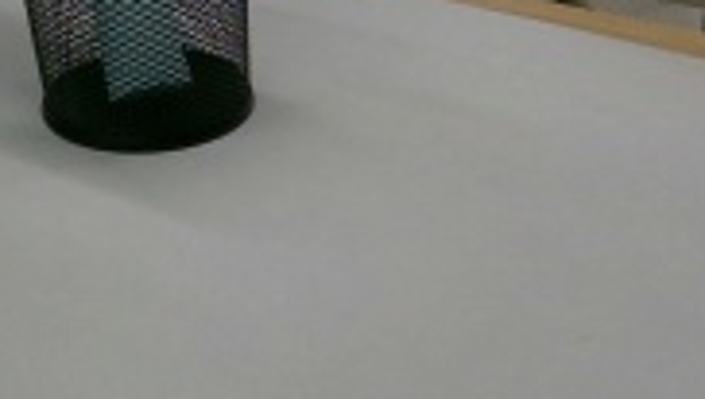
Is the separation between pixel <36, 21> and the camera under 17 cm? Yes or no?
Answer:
No
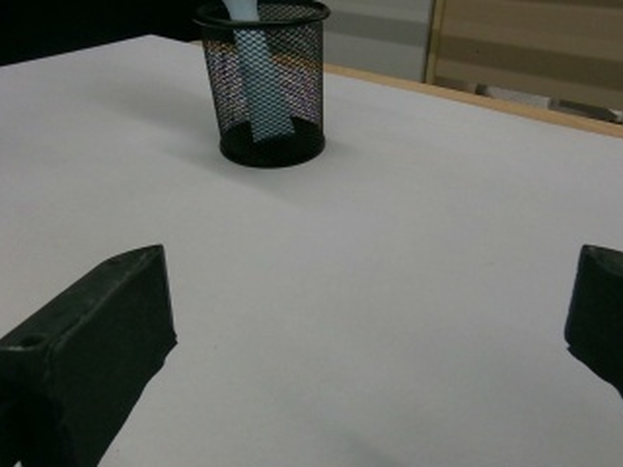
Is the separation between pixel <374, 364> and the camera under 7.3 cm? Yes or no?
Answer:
No
